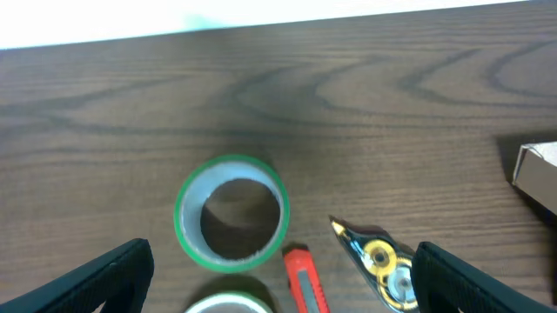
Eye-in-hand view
Query: In pixel coordinates, is x of the green tape roll located at (231,213) minus x of the correction-tape dispenser located at (382,266) positive or negative?
Result: negative
Query: Using pixel coordinates with the origin at the top-left corner, does the correction-tape dispenser located at (382,266) have a smaller x value than the green tape roll located at (231,213)?
Result: no
Query: Ranked by vertical place in the image, with rank 1 nearest the top edge, which of the green tape roll located at (231,213) or the correction-tape dispenser located at (382,266) has the lower-numbered rank?
Result: the green tape roll
